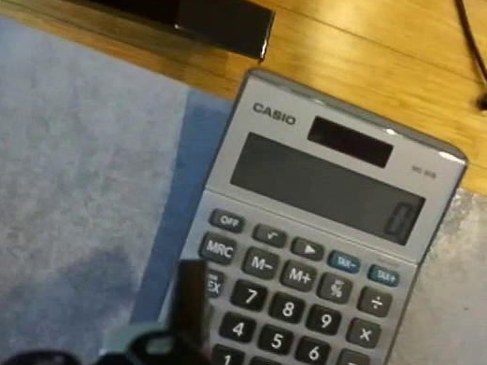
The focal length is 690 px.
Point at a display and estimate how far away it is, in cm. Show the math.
Location: (281, 173)
Edge pixels: (238, 157), (414, 223)
Apparent size = sqrt((414 - 238)^2 + (223 - 157)^2) = 188 px
Physical size ≈ 8.2 cm
Distance = focal length * physical size / apparent size = 690 * 8.2 / 188 = 30.1 cm
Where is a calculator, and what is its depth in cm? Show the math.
Location: (331, 184)
Edge pixels: (195, 214), (407, 298)
Apparent size = sqrt((407 - 195)^2 + (298 - 214)^2) = 228 px
Physical size ≈ 9.9 cm
Distance = focal length * physical size / apparent size = 690 * 9.9 / 228 = 30.0 cm
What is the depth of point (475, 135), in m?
1.223
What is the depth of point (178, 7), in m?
1.018
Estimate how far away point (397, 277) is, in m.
0.295
